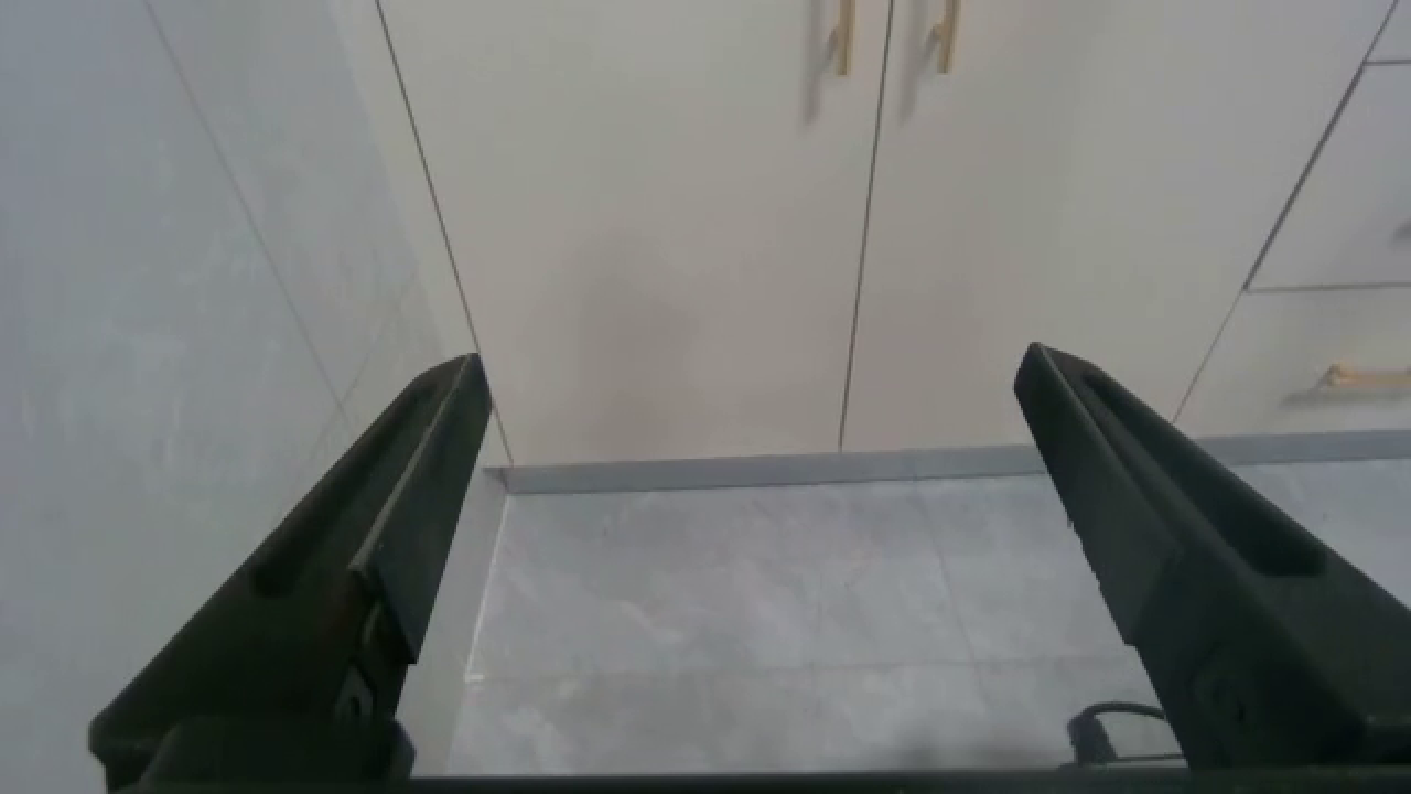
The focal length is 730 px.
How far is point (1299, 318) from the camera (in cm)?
75.3
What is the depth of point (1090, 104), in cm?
60.4
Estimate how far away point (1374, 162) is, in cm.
64.2
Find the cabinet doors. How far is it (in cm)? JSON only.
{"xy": [660, 221], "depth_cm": 66.6}
